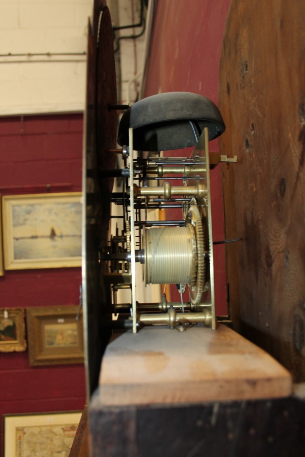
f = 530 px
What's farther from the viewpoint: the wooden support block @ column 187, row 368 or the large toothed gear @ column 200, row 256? large toothed gear
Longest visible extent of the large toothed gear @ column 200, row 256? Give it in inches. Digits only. 3.1
